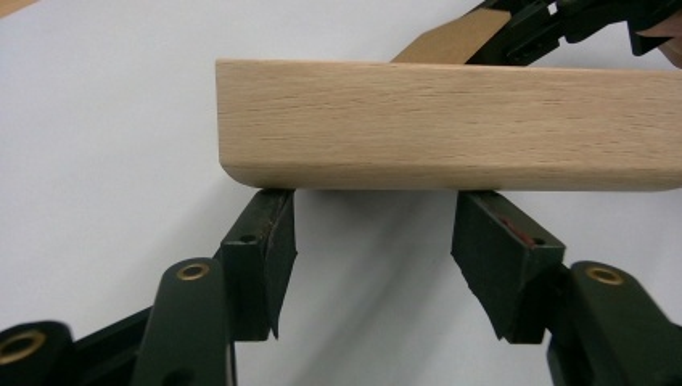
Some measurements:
* **the spot at (x=84, y=60) depth estimate (meters):** 0.233
* **lens-to-spot at (x=69, y=119) distance (meters):** 0.205
* **the spot at (x=84, y=60) / the spot at (x=31, y=143) distance (meters):** 0.073
* **depth offset the spot at (x=31, y=143) relative to the spot at (x=140, y=279) (meters):** 0.037
* **d(the spot at (x=69, y=119), the spot at (x=279, y=201)) (meters):** 0.192
* **depth reading for the spot at (x=402, y=118) (meters):** 0.079
* **farther item, the spot at (x=279, y=201) vs the spot at (x=50, y=121):** spot at (x=50, y=121)
* **direct distance the spot at (x=50, y=121)–the spot at (x=402, y=118) (meters):** 0.225
